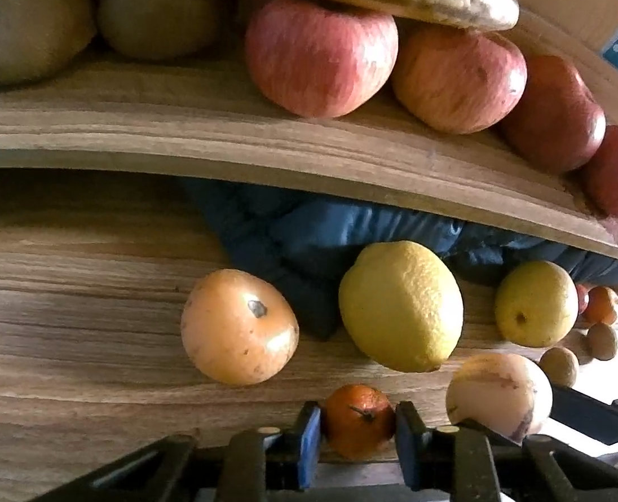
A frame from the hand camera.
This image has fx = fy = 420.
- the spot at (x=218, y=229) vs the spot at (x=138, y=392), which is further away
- the spot at (x=218, y=229)
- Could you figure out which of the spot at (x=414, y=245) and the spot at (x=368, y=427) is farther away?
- the spot at (x=414, y=245)
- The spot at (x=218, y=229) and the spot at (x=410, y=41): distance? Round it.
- 13 cm
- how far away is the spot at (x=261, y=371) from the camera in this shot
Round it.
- 16 cm
